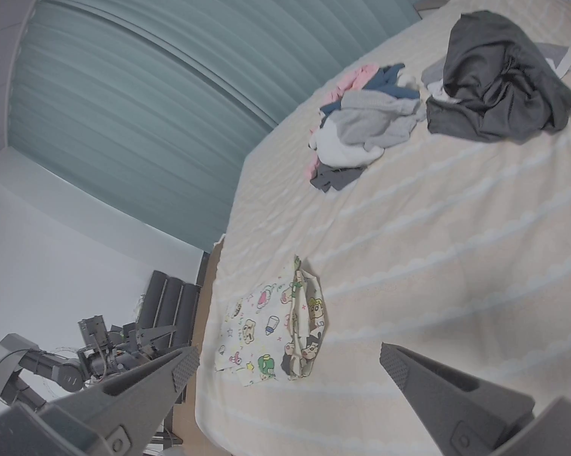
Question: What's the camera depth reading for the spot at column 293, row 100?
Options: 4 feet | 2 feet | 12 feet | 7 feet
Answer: 4 feet

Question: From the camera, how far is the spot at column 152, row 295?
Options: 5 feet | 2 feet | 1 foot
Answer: 5 feet

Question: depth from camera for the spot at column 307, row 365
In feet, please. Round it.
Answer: 1 foot.

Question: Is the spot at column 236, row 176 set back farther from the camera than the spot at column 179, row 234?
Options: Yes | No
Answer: No

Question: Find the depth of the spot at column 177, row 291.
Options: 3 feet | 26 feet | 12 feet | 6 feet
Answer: 6 feet

